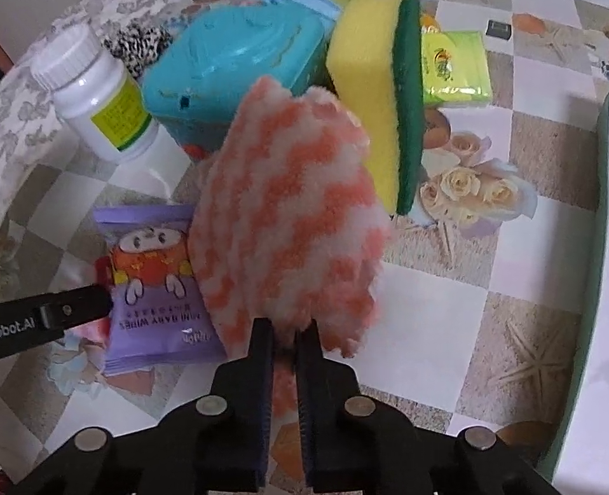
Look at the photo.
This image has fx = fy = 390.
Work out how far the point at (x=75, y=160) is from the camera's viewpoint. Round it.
29 centimetres

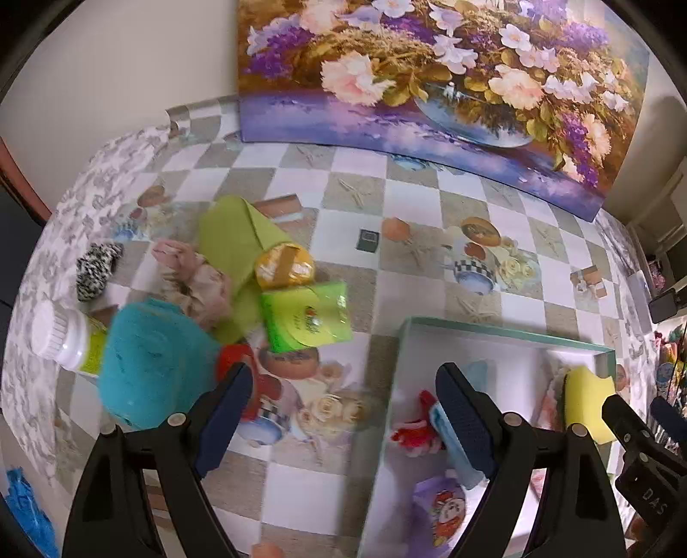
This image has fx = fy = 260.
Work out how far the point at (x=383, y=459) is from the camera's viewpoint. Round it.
18 centimetres

